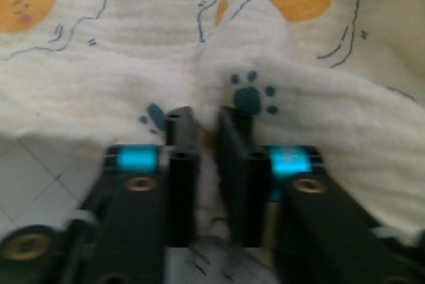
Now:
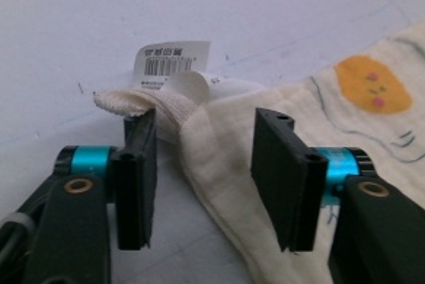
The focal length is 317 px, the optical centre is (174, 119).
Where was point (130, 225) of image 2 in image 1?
on the gripper
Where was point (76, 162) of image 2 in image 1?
on the gripper
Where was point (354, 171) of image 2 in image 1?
on the gripper
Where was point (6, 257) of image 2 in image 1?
on the gripper
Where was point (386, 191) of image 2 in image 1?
on the gripper
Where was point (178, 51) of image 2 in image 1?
out of view
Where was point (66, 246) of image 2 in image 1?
on the gripper
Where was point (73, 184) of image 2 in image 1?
on the gripper
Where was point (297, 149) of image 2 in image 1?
on the gripper
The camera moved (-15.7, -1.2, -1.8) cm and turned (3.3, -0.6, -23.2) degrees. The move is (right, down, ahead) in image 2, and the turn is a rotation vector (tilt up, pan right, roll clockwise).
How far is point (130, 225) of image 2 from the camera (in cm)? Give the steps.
Match in image 1: it moves with the camera, so can't triangulate
Depth ≈ 7.2 cm
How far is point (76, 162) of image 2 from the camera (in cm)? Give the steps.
Match in image 1: it moves with the camera, so can't triangulate
Depth ≈ 7.7 cm
